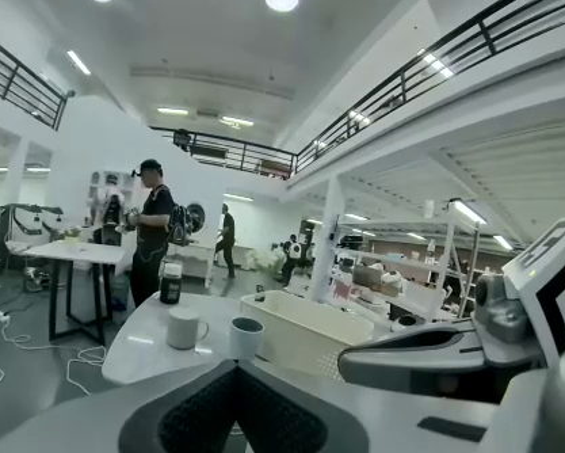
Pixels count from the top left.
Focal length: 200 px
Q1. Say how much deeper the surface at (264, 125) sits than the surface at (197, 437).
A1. Roughly 19 feet farther from the camera.

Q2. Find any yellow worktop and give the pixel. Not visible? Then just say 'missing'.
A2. missing

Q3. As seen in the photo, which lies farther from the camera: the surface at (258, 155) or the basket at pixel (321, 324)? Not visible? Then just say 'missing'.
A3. The farther one is the surface at (258, 155).

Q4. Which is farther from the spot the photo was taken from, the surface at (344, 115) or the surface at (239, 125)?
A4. The farther one is the surface at (239, 125).

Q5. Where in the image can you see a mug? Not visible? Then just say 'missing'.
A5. (187, 327)

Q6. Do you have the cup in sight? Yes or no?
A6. yes

